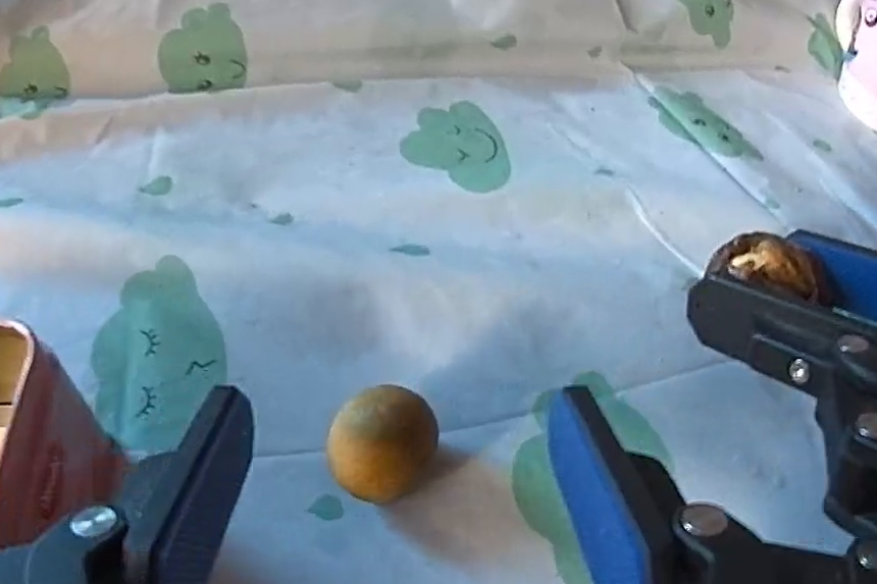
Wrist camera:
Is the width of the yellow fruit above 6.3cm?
Nope
